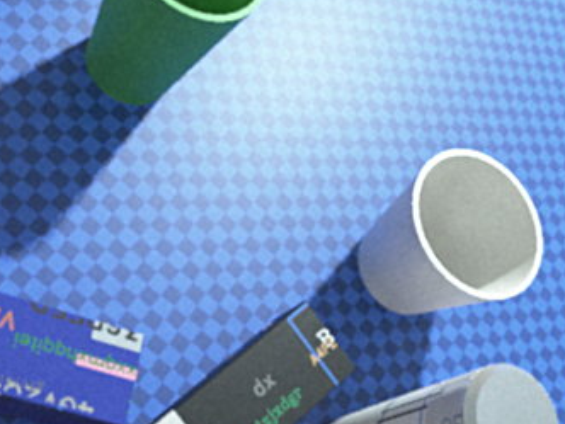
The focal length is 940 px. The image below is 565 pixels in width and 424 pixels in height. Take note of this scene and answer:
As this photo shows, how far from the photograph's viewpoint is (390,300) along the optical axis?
1.797 ft

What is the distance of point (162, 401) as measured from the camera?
473 millimetres

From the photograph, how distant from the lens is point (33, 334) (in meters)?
0.419

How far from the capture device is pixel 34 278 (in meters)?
0.466

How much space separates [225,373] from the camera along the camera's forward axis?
454 mm

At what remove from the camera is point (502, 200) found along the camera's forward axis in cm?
54.6

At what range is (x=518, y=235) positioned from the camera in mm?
541
